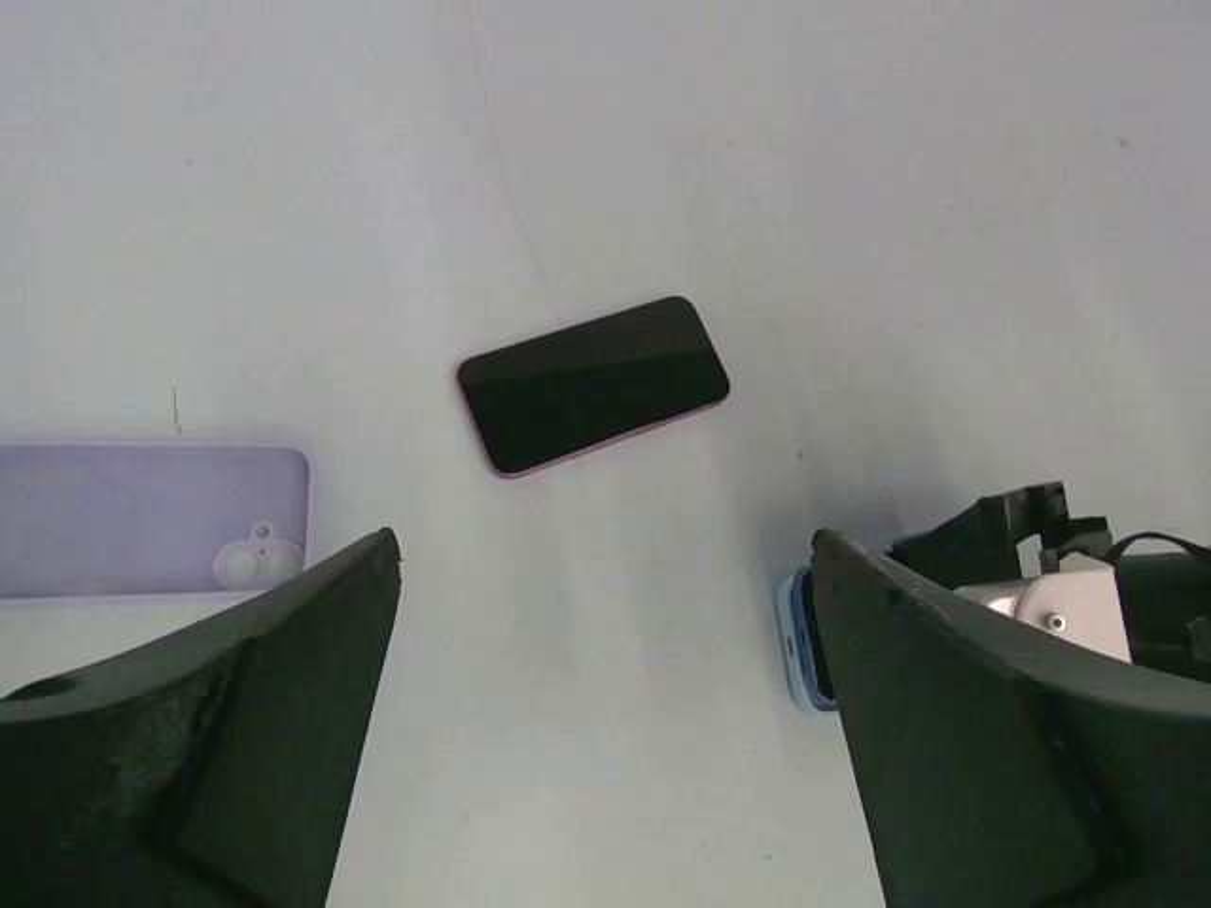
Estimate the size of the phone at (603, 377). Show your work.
Actual size ≈ 14.6 cm
Edges: (475, 424), (708, 340)
Apparent size = sqrt((708 - 475)^2 + (424 - 340)^2) = 248 px
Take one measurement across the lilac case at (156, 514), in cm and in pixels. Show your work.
Actual size ≈ 7.1 cm
Edges: (156, 445), (156, 593)
Apparent size = 593 - 445 = 148 px
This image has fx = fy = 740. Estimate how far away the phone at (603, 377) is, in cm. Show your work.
Distance = focal length * actual size / apparent size = 740 * 14.6 / 248 = 43.6 cm
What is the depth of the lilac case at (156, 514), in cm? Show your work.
Distance = focal length * actual size / apparent size = 740 * 7.1 / 148 = 35.5 cm
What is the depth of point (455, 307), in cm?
41.5
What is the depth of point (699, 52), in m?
0.506
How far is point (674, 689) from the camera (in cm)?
38.2
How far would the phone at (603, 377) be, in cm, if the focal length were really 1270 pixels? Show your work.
Distance = focal length * actual size / apparent size = 1270 * 14.6 / 248 = 74.8 cm
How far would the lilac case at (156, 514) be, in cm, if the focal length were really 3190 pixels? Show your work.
Distance = focal length * actual size / apparent size = 3190 * 7.1 / 148 = 153.0 cm
